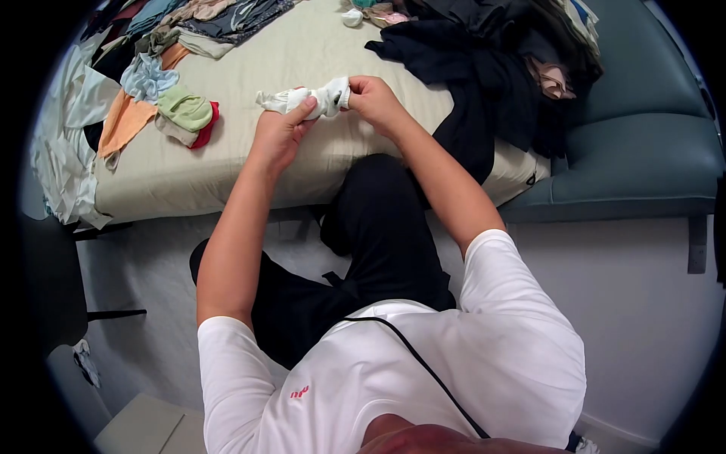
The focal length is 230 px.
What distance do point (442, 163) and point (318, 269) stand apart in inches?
26.60

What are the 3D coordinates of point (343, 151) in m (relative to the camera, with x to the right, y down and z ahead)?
(-0.066, -0.148, 0.425)

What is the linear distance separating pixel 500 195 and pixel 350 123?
1.714ft

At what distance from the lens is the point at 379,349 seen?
262 millimetres

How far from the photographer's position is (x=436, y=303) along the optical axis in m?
0.488

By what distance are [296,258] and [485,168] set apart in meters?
0.727

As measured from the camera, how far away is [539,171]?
55.5 cm

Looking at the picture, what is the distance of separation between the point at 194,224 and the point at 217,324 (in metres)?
0.681

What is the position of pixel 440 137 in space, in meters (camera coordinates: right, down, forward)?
(0.134, -0.196, 0.463)

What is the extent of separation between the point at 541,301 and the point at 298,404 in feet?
0.959

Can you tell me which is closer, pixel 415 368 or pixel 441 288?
pixel 415 368

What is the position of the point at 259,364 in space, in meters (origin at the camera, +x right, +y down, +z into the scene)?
(-0.154, 0.176, 0.234)

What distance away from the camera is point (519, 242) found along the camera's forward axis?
3.069 ft

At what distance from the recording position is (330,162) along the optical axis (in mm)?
436

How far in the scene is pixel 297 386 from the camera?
22.0cm

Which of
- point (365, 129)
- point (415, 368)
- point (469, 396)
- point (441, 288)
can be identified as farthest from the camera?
point (441, 288)

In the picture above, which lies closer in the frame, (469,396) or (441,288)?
(469,396)

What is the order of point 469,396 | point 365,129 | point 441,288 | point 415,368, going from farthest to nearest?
point 441,288
point 365,129
point 415,368
point 469,396

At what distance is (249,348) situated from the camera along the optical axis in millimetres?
242

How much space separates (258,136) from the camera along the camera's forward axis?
0.999ft

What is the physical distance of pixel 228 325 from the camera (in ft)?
0.801

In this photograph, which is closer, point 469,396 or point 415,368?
point 469,396

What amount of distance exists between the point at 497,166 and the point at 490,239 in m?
0.295
